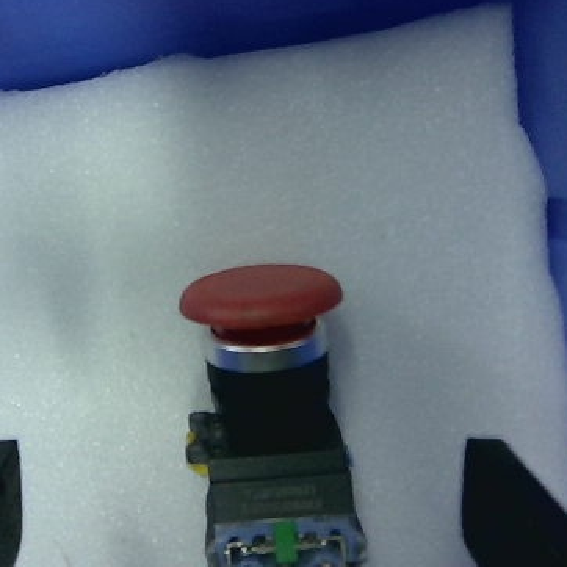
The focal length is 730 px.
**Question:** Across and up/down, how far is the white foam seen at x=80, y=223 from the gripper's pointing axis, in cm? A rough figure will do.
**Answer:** Go 4 cm to the left and 5 cm up.

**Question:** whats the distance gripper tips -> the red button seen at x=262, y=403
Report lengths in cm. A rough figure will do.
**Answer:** About 1 cm.

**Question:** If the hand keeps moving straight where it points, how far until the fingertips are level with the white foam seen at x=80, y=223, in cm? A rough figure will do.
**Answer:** About 4 cm along the axis.

